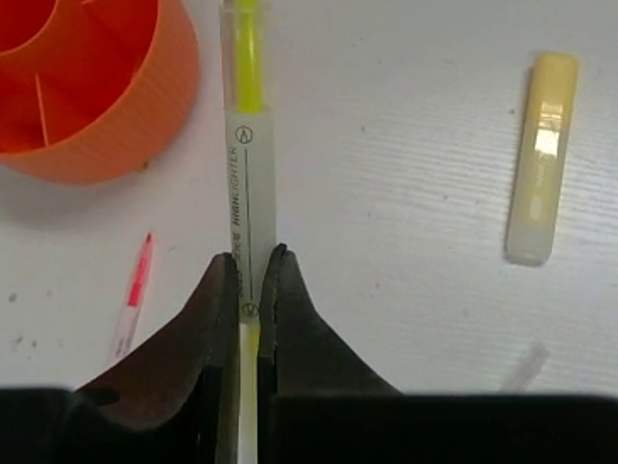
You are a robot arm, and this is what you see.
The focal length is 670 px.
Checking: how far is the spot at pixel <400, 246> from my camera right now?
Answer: around 39 centimeters
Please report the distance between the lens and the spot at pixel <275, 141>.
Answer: around 41 centimeters
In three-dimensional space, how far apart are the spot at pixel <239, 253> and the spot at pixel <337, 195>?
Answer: around 26 centimeters
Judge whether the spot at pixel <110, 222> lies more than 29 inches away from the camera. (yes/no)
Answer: no
